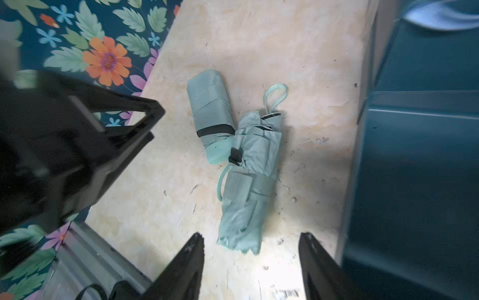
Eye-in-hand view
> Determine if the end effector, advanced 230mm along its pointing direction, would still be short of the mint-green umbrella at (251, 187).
No
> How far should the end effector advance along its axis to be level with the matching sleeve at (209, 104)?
~8.5in
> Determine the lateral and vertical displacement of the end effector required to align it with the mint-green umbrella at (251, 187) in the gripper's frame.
Right: 0.2in, down: 1.5in
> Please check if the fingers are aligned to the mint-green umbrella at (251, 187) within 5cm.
Yes
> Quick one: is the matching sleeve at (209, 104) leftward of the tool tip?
Yes
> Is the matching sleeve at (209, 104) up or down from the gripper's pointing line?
Up
